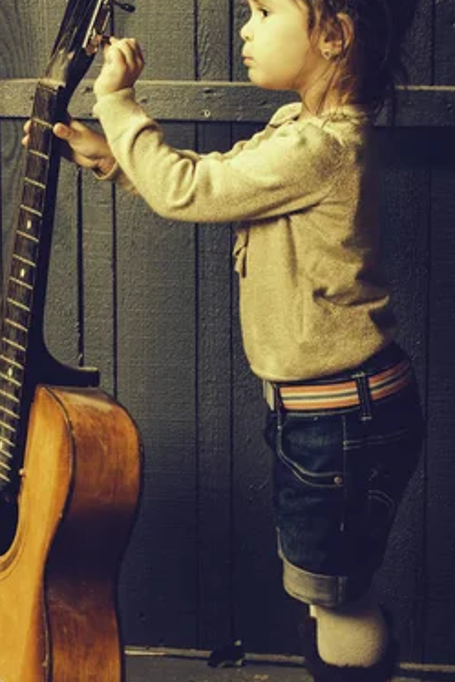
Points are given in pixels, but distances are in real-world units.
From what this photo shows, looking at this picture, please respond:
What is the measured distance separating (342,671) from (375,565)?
0.24m

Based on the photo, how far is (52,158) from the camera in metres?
3.64

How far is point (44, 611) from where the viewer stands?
3.62m

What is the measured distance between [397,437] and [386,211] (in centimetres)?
68

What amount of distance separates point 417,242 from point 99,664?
3.98 feet

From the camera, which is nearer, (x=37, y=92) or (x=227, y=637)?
(x=37, y=92)

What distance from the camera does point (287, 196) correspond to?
11.6ft

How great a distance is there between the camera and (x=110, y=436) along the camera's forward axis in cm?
365

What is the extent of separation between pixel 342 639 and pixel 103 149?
1.10 meters

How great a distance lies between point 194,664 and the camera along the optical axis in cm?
444

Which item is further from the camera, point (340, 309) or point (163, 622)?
point (163, 622)

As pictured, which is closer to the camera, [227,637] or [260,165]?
[260,165]

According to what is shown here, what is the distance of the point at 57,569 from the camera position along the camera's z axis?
3641 mm

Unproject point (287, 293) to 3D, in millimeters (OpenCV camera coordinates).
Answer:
(116, -91, 3616)

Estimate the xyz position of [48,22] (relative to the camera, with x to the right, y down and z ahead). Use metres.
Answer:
(-0.40, -0.71, 4.20)

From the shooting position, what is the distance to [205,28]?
4.17m

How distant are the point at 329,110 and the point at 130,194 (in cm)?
79

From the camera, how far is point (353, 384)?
3.66 meters

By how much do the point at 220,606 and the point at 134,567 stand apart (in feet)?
0.73

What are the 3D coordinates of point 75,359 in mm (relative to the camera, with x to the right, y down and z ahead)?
(-350, 42, 4355)

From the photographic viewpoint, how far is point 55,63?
3.65m
